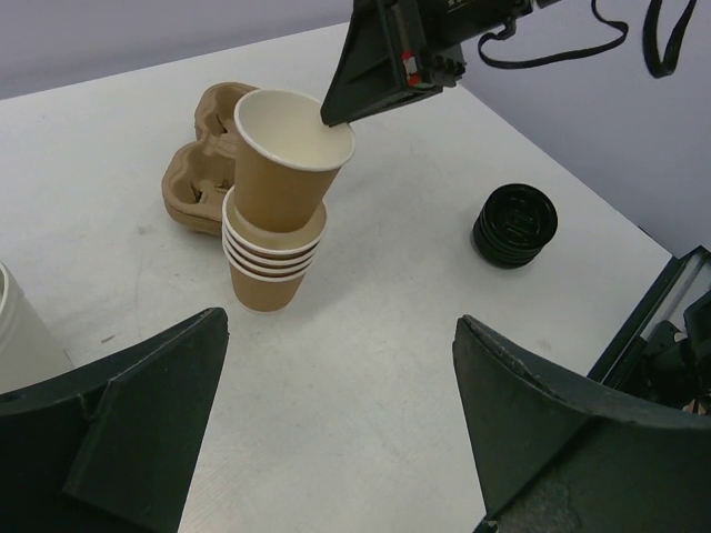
Prompt: Trading the positions of the kraft cup @ x=284, y=182 and the black lid @ x=517, y=222, which of them, the kraft cup @ x=284, y=182 or the black lid @ x=517, y=222, moves to the right?
Response: The kraft cup.

Prompt: Pulled directly away from the camera, would the kraft cup @ x=284, y=182 lead the way ahead of the black lid @ x=517, y=222?
Response: No.

Prompt: A point further along the ray from the black lid @ x=517, y=222 past the kraft cup @ x=284, y=182 lies on which side of the kraft cup @ x=284, y=182, left or right?
Response: Left.

Prompt: When rendering a z-buffer whose values increase with distance from the camera, which has the smaller value, the black lid @ x=517, y=222 or the kraft cup @ x=284, y=182?
Response: The kraft cup.

